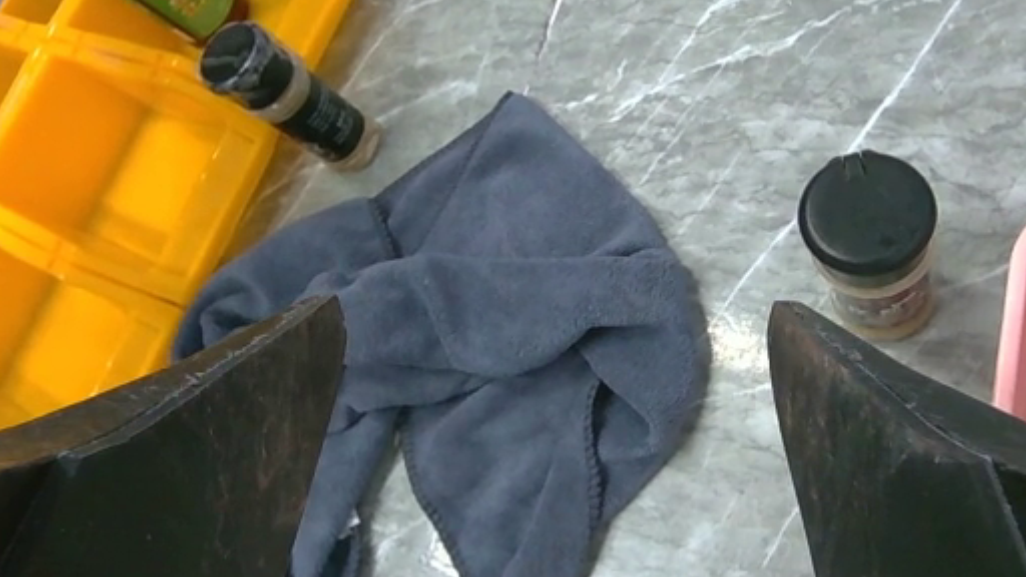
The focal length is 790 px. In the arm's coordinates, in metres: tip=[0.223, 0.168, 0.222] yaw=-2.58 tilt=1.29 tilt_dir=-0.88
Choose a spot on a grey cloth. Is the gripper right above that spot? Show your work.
Grey cloth: pixel (526, 323)
Where the gripper would land: (777, 443)
Error right in the picture ≈ -0.102 m
Error up in the picture ≈ 0.054 m
Picture right, in the arm's axes = (cos(yaw), sin(yaw)) = (cos(-2.58), sin(-2.58)) = (-0.846, -0.533)
Picture up, in the arm's axes = (-sin(yaw), cos(yaw)) = (0.533, -0.846)
Move = error right · picture right + error up · picture up = -0.102 · (-0.846, -0.533) + 0.054 · (0.533, -0.846) = (0.115, 0.009) m
Goal = tip + move = (0.223, 0.168) + (0.115, 0.009) = (0.338, 0.177) m
Length of the move = √(0.115² + 0.009²) = 0.115 m
Lined up (within 0.02 m)? 0.115 ≥ 0.02, so no
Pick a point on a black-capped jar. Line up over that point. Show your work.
Black-capped jar: pixel (868, 209)
Where the gripper would land: (777, 443)
Error right in the picture ≈ 0.054 m
Error up in the picture ≈ 0.056 m
Picture right, in the arm's axes = (cos(yaw), sin(yaw)) = (cos(-2.58), sin(-2.58)) = (-0.846, -0.533)
Picture up, in the arm's axes = (-sin(yaw), cos(yaw)) = (0.533, -0.846)
Move = error right · picture right + error up · picture up = 0.054 · (-0.846, -0.533) + 0.056 · (0.533, -0.846) = (-0.016, -0.076) m
Goal = tip + move = (0.223, 0.168) + (-0.016, -0.076) = (0.207, 0.092) m
Length of the move = √((-0.016)² + (-0.076)²) = 0.078 m
Lined up before the move (within 0.02 m)? 0.078 ≥ 0.02, so no
